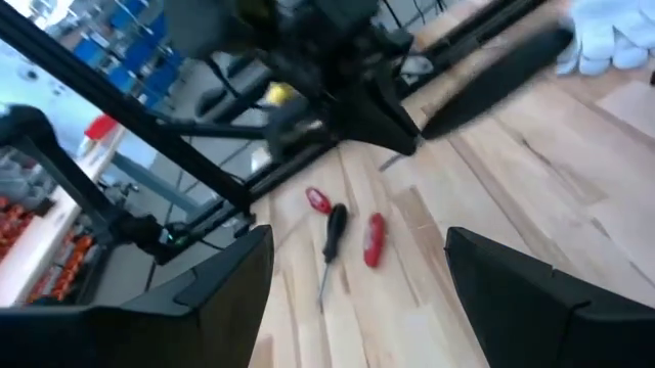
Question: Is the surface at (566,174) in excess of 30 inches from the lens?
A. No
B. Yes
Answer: A

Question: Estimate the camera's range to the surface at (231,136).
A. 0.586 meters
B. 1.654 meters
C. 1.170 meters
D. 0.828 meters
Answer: A

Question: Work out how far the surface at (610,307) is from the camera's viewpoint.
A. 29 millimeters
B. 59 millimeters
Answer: B

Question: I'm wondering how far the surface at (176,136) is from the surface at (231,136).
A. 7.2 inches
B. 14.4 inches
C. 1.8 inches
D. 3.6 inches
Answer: D

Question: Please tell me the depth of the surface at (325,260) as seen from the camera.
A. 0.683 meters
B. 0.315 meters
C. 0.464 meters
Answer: C

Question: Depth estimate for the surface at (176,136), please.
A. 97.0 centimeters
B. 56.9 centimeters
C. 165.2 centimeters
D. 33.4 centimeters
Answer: B

